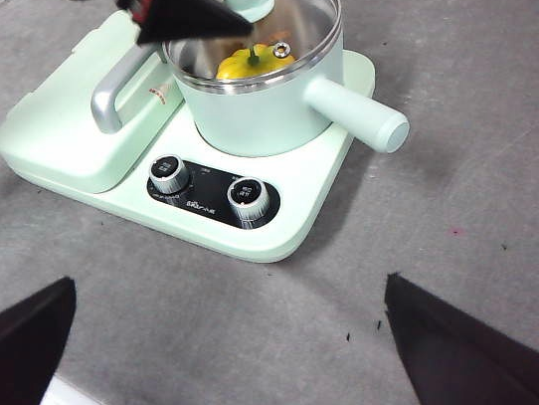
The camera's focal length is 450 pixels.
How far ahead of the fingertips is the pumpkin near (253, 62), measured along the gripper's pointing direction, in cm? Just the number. 31.9
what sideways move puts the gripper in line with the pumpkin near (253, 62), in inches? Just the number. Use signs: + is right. +0.9
